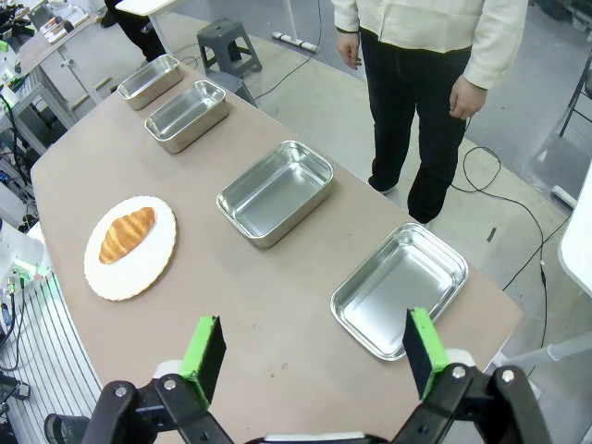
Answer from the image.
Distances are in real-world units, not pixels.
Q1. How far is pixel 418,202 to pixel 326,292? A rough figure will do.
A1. ~99 cm

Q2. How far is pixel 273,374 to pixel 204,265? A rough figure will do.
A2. ~22 cm

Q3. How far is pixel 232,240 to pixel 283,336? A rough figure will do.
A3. ~19 cm

